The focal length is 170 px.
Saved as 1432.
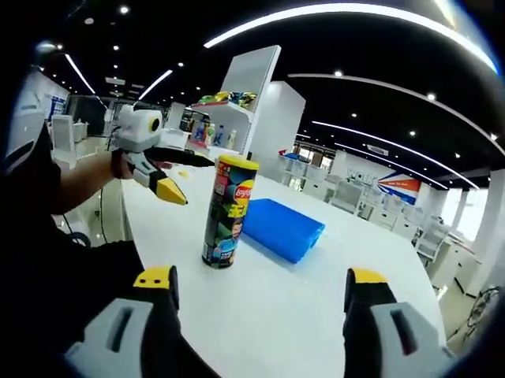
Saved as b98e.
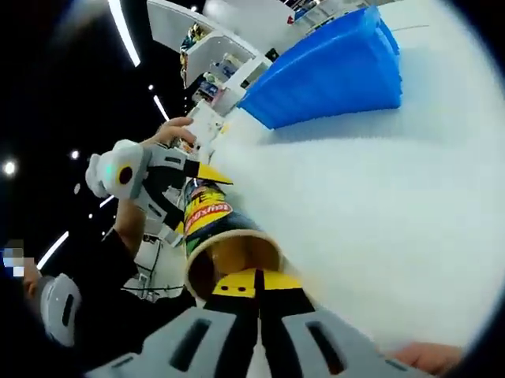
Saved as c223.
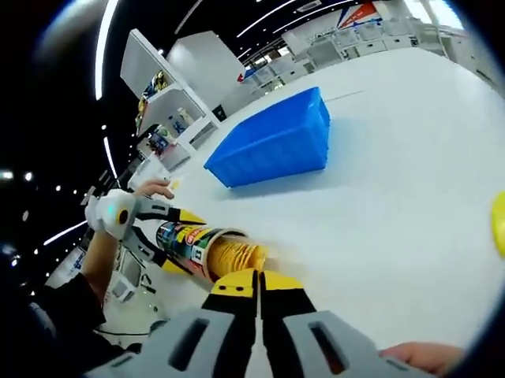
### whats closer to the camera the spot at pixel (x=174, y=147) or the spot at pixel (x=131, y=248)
The spot at pixel (x=131, y=248)

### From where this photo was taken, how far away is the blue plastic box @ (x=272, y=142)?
0.211 meters

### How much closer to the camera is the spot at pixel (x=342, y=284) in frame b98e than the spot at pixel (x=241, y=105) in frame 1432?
1.221 meters

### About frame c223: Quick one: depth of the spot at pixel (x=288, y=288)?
0.081 meters

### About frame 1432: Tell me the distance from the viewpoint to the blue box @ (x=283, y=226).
0.383 meters

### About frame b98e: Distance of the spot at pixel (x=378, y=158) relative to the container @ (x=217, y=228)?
0.120 meters

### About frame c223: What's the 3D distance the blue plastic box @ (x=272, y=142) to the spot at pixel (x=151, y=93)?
1.249 meters

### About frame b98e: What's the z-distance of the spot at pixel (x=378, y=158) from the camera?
0.098 meters

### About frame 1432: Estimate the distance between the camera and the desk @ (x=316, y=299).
0.262 meters

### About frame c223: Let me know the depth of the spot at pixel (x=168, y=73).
0.900 meters

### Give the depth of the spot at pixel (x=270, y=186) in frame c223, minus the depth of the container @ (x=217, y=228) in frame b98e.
0.181 meters

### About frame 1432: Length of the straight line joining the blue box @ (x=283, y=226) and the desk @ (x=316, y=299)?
0.186 meters

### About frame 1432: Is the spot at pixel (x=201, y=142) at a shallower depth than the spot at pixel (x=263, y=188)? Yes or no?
No

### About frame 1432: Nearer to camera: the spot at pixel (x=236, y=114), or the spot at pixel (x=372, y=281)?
The spot at pixel (x=372, y=281)

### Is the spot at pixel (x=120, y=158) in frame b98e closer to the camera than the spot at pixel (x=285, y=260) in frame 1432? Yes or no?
Yes

